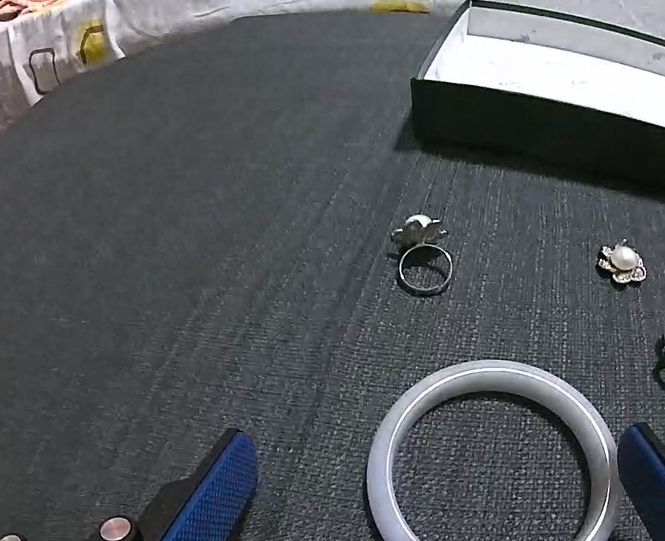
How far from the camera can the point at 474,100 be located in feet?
0.622

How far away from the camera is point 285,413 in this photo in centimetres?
12.9

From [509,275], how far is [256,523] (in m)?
0.119

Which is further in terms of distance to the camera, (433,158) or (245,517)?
(433,158)

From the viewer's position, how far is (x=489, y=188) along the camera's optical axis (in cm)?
19.0

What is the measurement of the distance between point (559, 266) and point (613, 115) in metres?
0.080

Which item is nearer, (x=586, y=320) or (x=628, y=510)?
(x=628, y=510)

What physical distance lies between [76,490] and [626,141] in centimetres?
26.2

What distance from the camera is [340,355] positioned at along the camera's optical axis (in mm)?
141

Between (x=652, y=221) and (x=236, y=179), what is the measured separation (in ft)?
0.657

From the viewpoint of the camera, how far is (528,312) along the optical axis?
0.465 ft

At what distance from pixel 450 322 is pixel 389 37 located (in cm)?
32.2

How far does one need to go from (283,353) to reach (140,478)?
62 millimetres

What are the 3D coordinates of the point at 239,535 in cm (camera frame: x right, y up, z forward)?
(-2.9, -6.9, 10.5)

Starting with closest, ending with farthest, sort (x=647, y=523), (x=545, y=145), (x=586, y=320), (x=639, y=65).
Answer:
(x=647, y=523)
(x=586, y=320)
(x=545, y=145)
(x=639, y=65)

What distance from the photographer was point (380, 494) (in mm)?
102

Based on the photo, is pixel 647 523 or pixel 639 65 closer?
pixel 647 523

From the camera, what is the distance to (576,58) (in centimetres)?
30.6

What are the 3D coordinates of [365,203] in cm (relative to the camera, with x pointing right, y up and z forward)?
(1.3, 2.9, 19.1)

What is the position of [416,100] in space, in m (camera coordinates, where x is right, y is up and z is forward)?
(0.037, 0.082, 0.202)

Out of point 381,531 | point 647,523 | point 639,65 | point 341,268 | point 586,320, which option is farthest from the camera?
point 639,65

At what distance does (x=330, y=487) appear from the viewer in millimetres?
112

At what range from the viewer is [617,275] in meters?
0.144
